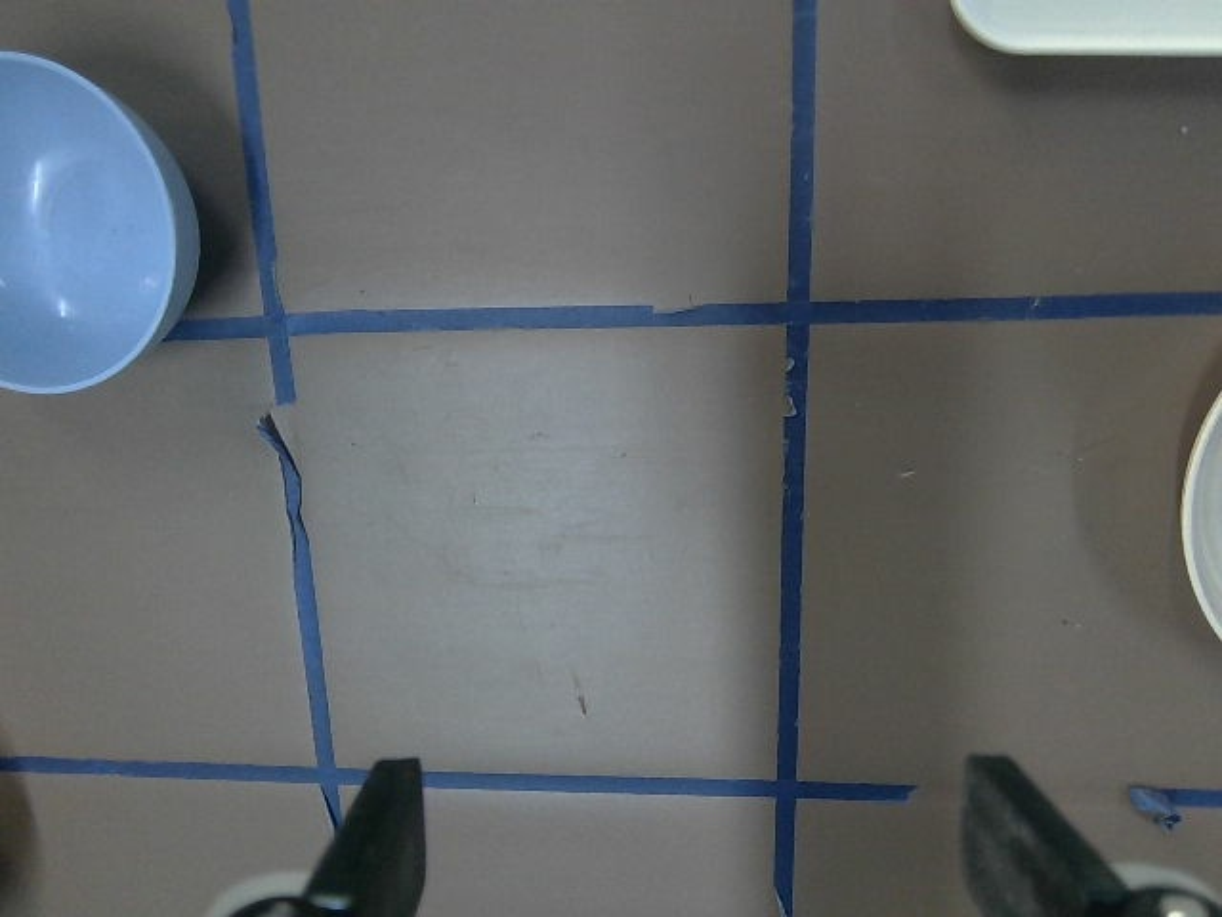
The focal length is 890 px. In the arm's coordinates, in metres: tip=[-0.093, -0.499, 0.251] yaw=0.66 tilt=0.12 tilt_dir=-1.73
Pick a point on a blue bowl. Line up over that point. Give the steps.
Blue bowl: pixel (100, 230)
Spot straight below the gripper: (694, 477)
Error right in the picture ≈ -0.268 m
Error up in the picture ≈ 0.118 m
Picture right, in the arm's axes = (cos(yaw), sin(yaw)) = (cos(0.66), sin(0.66)) = (0.790, 0.613)
Picture up, in the arm's axes = (-sin(yaw), cos(yaw)) = (-0.613, 0.790)
Move = error right × picture right + error up × picture up = -0.268 × (0.790, 0.613) + 0.118 × (-0.613, 0.790) = (-0.284, -0.071) m
New position = tip + move = (-0.093, -0.499) + (-0.284, -0.071) = (-0.377, -0.570) m
Distance to move = √((-0.284)² + (-0.071)²) = 0.293 m
Already lined up (within 0.02 m)? 0.293 ≥ 0.02, so no
